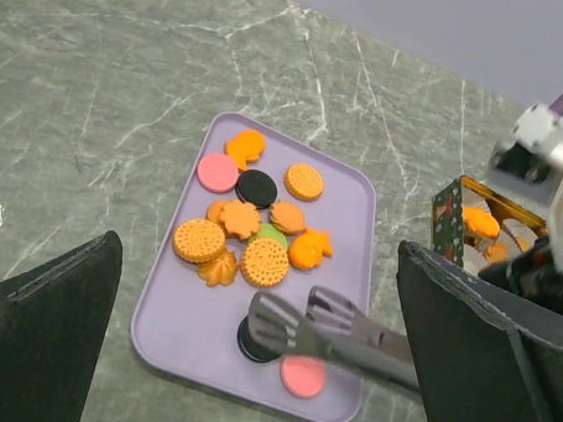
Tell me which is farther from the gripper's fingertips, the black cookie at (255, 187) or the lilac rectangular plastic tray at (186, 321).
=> black cookie
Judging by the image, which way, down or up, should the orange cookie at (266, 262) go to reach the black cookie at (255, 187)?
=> up
